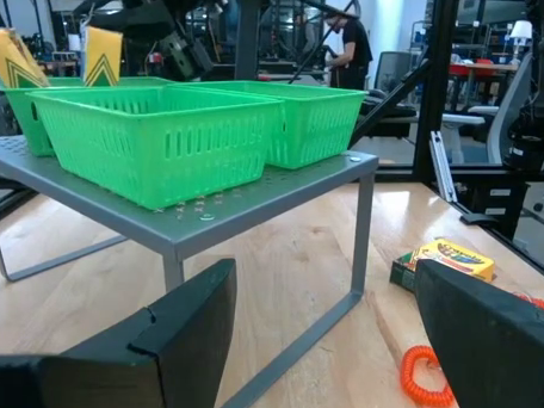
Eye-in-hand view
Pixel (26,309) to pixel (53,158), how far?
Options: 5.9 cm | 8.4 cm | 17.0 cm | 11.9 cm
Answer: 17.0 cm
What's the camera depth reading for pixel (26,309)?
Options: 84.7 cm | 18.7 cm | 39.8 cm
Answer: 39.8 cm
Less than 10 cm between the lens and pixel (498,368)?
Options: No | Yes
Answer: Yes
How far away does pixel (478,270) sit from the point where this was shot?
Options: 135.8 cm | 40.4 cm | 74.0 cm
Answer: 40.4 cm
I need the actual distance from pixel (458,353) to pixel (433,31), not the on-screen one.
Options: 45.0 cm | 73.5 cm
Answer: 73.5 cm
